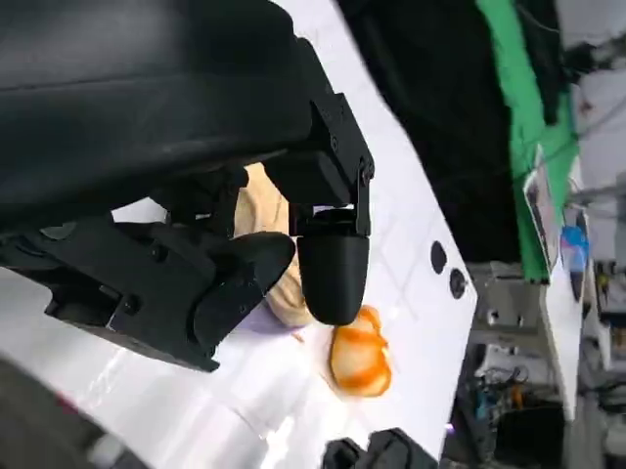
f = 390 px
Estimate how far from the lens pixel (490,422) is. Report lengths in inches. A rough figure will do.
49
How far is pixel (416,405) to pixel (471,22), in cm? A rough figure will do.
69
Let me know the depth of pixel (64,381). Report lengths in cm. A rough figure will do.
24
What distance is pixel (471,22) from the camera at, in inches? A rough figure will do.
28
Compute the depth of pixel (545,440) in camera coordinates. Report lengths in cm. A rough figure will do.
181
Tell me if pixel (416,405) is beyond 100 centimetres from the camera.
no
